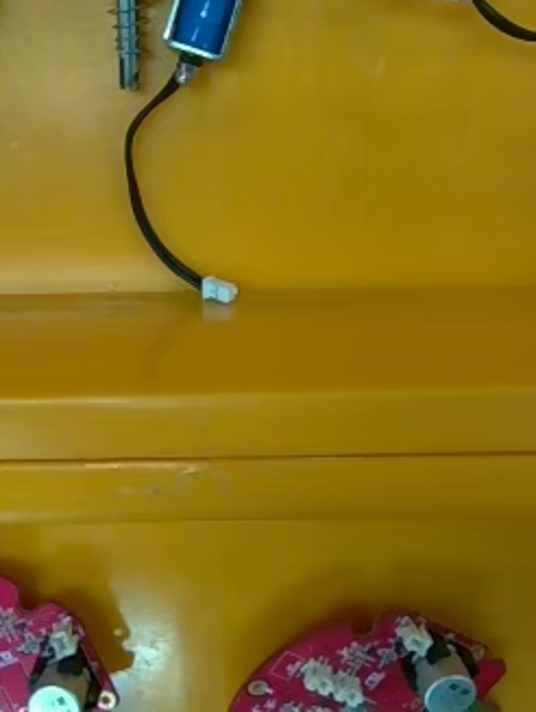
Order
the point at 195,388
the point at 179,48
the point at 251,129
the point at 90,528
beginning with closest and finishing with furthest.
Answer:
the point at 195,388, the point at 179,48, the point at 251,129, the point at 90,528

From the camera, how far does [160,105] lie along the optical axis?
0.724ft

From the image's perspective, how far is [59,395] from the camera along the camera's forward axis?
0.179m

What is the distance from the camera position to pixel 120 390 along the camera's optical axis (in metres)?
0.181

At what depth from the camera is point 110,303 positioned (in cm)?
23.3

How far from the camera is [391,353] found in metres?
0.199

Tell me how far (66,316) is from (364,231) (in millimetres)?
83

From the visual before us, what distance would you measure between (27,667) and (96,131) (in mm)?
159

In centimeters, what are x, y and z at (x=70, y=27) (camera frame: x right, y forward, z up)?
(-5.0, 21.3, 8.4)

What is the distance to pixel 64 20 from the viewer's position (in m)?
0.213

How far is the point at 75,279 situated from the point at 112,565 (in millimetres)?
90

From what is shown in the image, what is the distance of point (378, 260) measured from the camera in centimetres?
23.7

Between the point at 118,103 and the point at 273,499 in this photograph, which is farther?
the point at 118,103

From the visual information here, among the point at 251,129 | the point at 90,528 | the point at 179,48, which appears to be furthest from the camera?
the point at 90,528

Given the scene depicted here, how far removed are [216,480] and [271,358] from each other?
1.22 inches

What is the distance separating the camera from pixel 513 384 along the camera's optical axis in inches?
7.16

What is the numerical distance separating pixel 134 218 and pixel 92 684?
139 millimetres

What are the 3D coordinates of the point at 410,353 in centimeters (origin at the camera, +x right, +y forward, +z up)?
(3.3, 19.9, 0.1)

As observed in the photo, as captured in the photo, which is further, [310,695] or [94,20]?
[310,695]

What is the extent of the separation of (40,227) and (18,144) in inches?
0.89

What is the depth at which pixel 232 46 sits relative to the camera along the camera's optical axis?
0.712ft

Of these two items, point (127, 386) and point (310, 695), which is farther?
point (310, 695)

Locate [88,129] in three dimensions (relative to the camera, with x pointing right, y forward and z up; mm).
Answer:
(-47, 222, 59)
